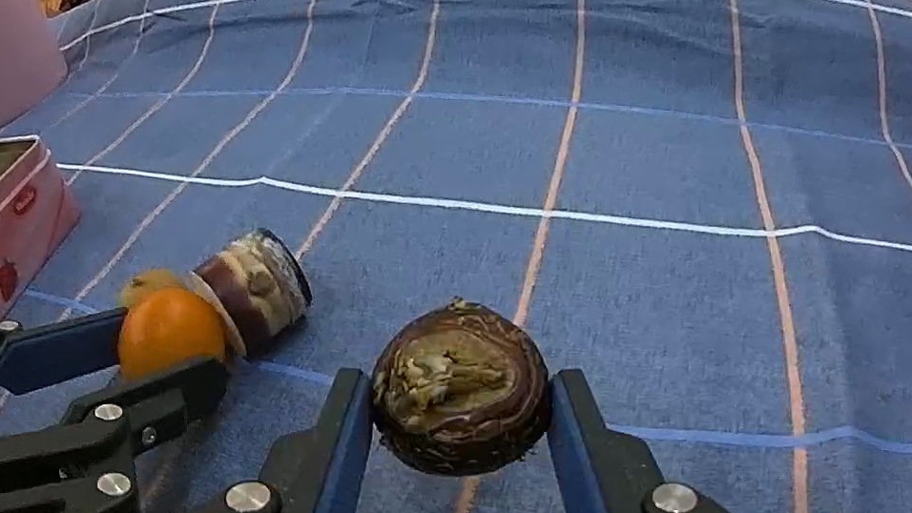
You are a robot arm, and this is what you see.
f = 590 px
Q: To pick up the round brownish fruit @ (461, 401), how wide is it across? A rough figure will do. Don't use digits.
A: four centimetres
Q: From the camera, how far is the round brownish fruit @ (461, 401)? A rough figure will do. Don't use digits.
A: eleven centimetres
